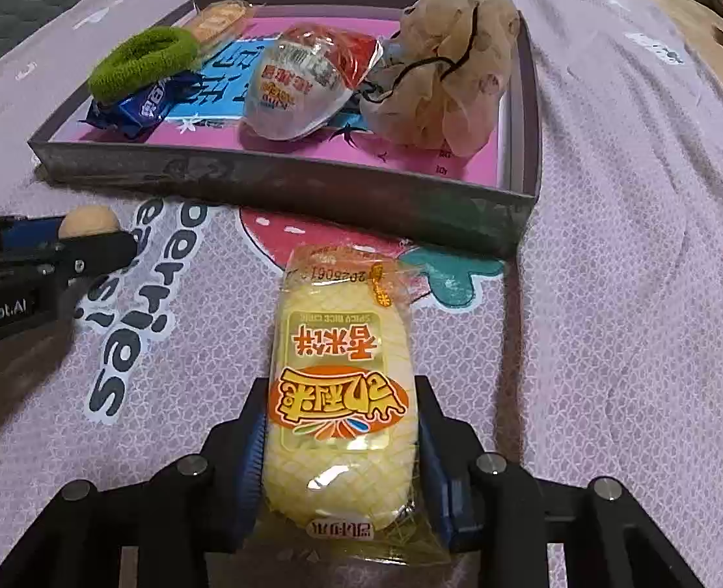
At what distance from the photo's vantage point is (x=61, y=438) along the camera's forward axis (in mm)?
111

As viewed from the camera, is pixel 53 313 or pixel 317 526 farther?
pixel 53 313

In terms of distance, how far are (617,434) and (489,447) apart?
47 mm

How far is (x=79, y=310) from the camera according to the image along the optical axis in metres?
0.146

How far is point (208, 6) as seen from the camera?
26.1cm

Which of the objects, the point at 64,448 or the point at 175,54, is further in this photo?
the point at 175,54

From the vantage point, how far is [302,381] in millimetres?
93

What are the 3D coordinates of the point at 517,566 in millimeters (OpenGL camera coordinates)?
(25, -43, -48)

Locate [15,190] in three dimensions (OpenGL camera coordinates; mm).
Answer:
(-245, 73, -198)

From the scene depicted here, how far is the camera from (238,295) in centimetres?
14.9

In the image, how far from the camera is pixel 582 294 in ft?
0.458

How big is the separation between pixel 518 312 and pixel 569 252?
3.9 cm

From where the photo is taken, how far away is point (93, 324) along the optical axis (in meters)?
0.142

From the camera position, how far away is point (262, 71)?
166 millimetres

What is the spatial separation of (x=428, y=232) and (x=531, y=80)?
0.393 ft

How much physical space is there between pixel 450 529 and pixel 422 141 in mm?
164

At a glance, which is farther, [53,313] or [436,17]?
[436,17]
